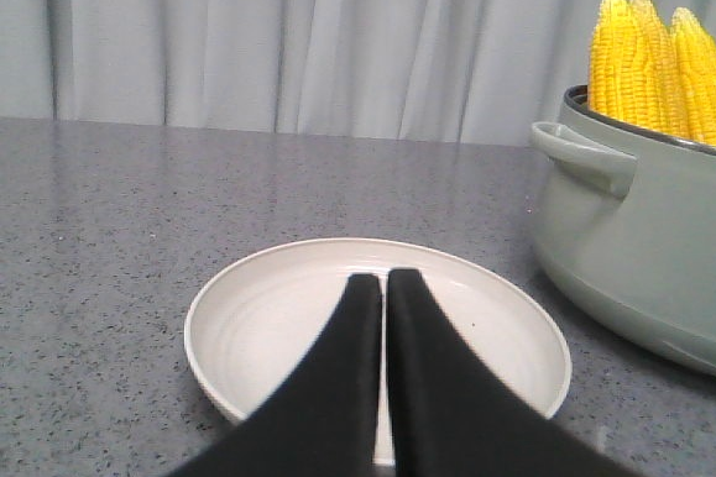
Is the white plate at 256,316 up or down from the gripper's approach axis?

down

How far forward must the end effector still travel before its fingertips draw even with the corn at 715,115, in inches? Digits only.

12.8

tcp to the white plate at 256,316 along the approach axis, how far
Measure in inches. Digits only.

7.4

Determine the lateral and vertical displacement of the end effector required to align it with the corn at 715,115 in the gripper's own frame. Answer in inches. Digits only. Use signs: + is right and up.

+9.8, -2.5

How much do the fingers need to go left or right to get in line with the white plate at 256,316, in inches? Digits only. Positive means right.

-2.6

